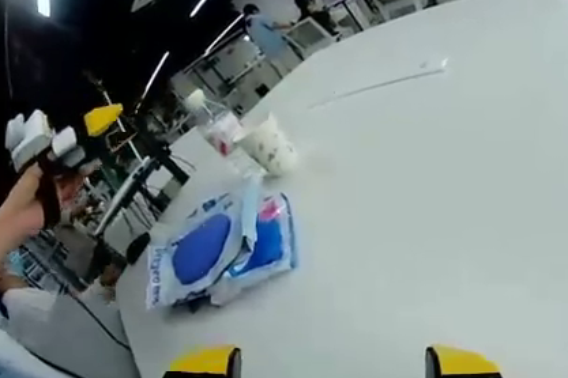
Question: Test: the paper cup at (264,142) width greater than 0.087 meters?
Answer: No

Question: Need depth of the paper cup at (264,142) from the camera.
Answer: 373 millimeters

